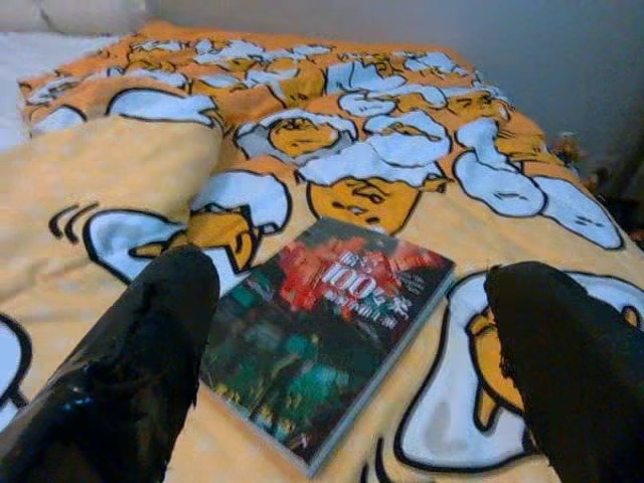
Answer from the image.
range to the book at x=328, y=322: 29.6 cm
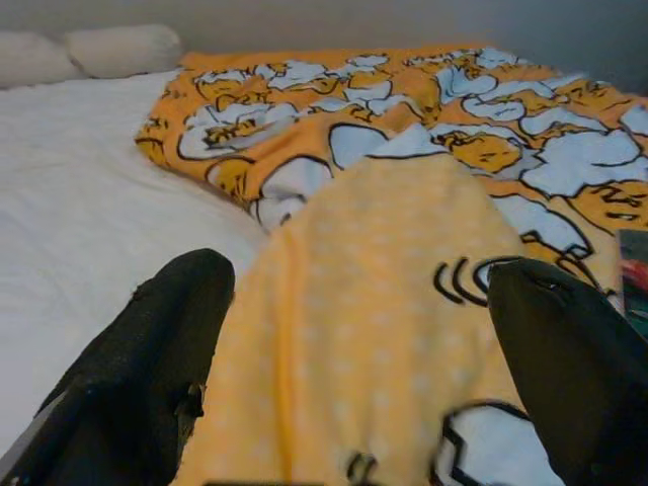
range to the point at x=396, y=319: 27.3 cm
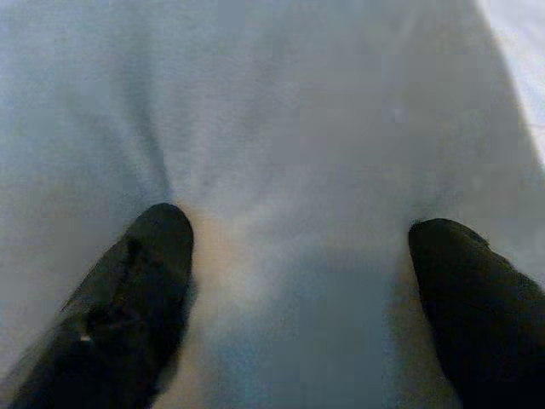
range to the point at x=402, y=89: 10.8 cm
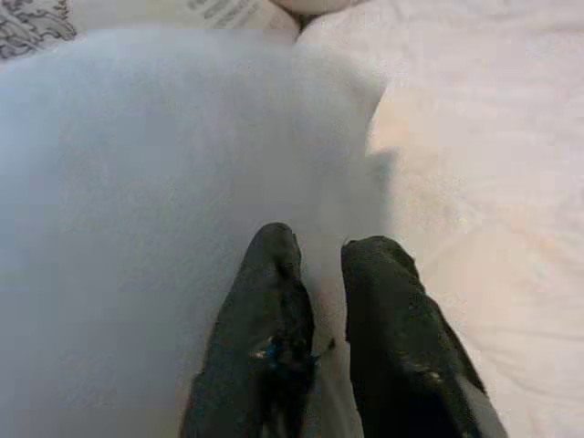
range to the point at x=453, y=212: 29.3 cm
